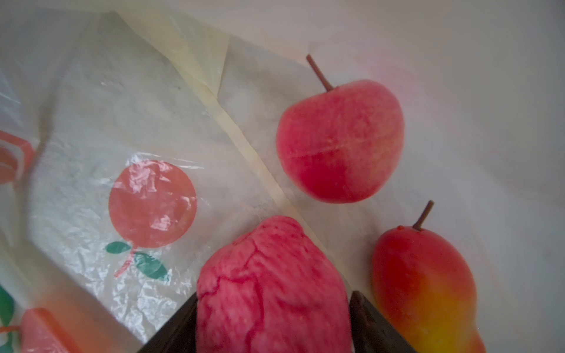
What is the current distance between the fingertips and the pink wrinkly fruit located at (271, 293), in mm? 33 mm.
